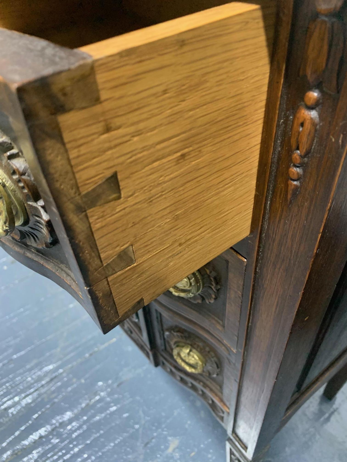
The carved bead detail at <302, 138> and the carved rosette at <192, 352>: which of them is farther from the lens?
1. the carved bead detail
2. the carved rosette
2
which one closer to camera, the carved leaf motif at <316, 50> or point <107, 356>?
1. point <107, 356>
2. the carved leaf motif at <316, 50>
2
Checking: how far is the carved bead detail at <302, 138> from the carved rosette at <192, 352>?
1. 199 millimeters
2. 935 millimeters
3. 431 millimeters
3
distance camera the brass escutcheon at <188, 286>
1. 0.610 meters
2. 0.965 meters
1
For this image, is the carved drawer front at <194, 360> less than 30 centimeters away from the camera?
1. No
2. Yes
1
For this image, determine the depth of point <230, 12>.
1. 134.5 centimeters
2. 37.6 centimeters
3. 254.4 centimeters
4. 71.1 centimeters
2
